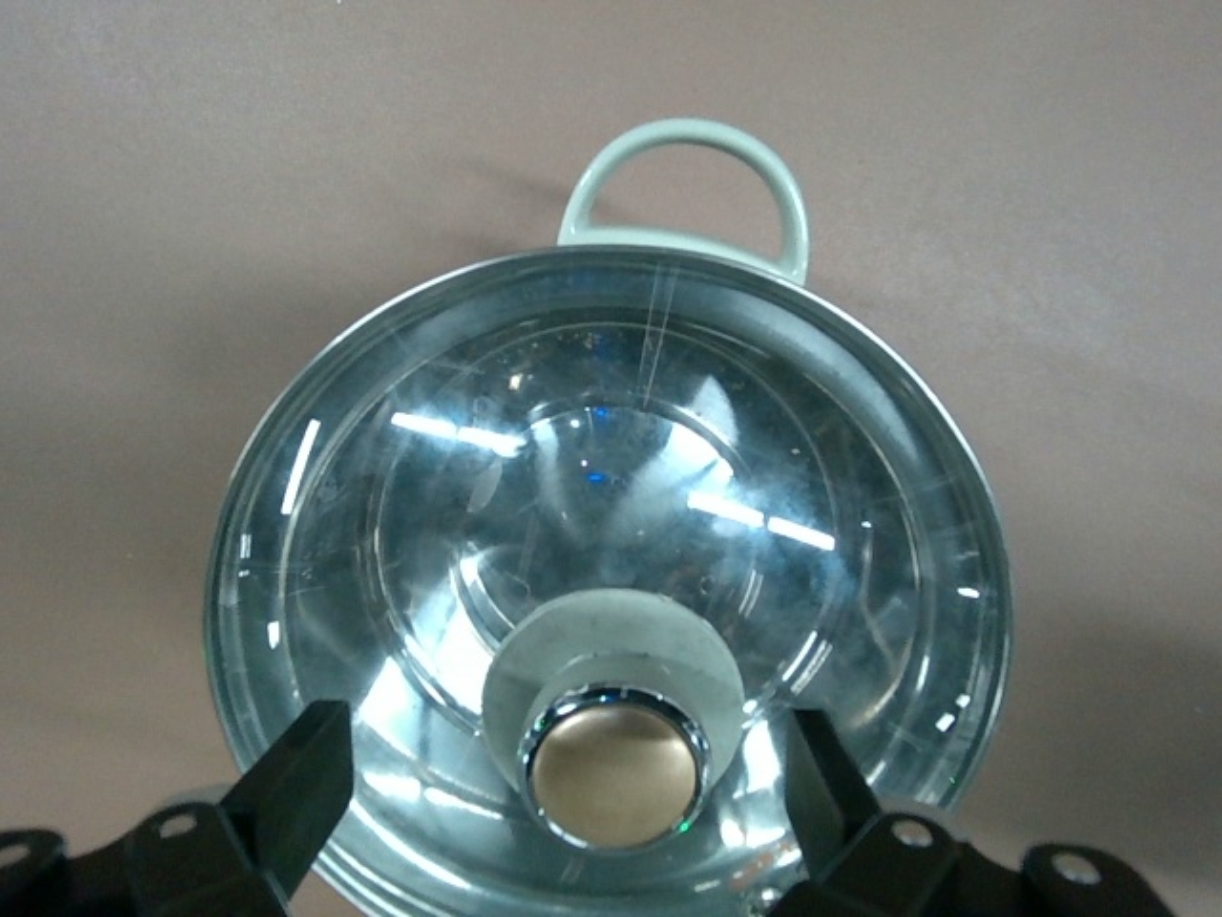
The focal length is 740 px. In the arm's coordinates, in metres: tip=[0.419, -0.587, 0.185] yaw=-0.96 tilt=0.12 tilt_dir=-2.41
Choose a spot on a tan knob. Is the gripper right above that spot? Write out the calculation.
Tan knob: pixel (613, 768)
Spot straight below the gripper: (570, 746)
Error right in the image ≈ 0.009 m
Error up in the image ≈ 0.001 m
Image right, in the arm's axes = (cos(yaw), sin(yaw)) = (cos(-0.96), sin(-0.96)) = (0.574, -0.819)
Image up, in the arm's axes = (-sin(yaw), cos(yaw)) = (0.819, 0.574)
Move = error right × image right + error up × image up = 0.009 × (0.574, -0.819) + 0.001 × (0.819, 0.574) = (0.006, -0.007) m
New position = tip + move = (0.419, -0.587) + (0.006, -0.007) = (0.425, -0.594) m
Distance to move = √(0.006² + (-0.007)²) = 0.009 m
Lined up (within 0.02 m)? 0.009 < 0.02, so yes
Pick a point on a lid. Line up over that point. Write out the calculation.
Lid: pixel (524, 428)
Spot straight below the gripper: (570, 746)
Error right in the image ≈ -0.020 m
Error up in the image ≈ 0.055 m
Image right, in the arm's axes = (cos(yaw), sin(yaw)) = (cos(-0.96), sin(-0.96)) = (0.574, -0.819)
Image up, in the arm's axes = (-sin(yaw), cos(yaw)) = (0.819, 0.574)
Move = error right × image right + error up × image up = -0.020 × (0.574, -0.819) + 0.055 × (0.819, 0.574) = (0.034, 0.048) m
New position = tip + move = (0.419, -0.587) + (0.034, 0.048) = (0.453, -0.539) m
Distance to move = √(0.034² + 0.048²) = 0.059 m
Lined up to begin with (within 0.02 m)? 0.059 ≥ 0.02, so no
